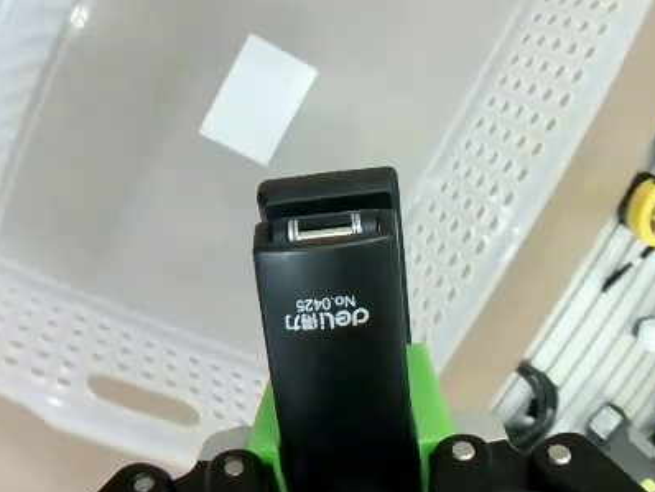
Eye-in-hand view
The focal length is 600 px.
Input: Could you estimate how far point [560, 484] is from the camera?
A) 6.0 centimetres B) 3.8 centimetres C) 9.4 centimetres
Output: C
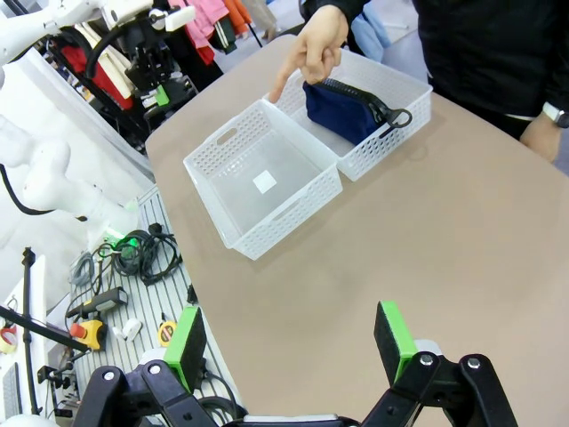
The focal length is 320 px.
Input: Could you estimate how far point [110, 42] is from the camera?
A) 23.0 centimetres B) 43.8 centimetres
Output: B
